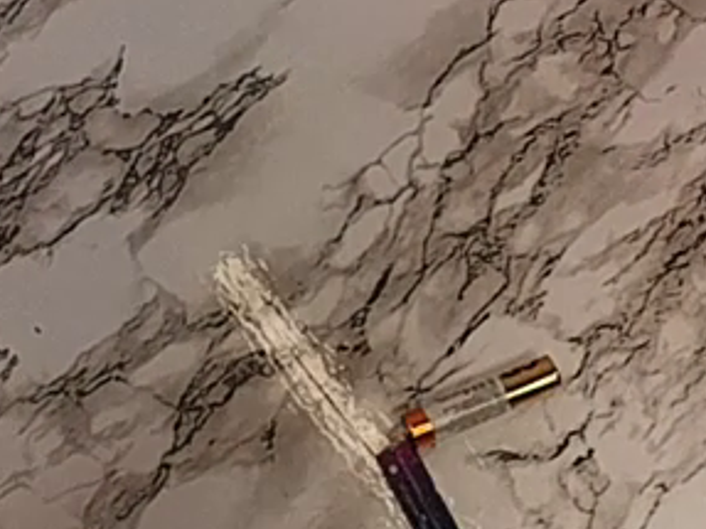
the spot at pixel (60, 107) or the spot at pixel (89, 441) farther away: The spot at pixel (60, 107)
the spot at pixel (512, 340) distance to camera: 0.229m
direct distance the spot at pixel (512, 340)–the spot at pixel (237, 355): 0.077m
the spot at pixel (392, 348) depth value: 0.230m
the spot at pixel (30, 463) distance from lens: 0.222m
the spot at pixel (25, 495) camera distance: 0.218m
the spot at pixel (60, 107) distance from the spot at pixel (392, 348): 0.136m
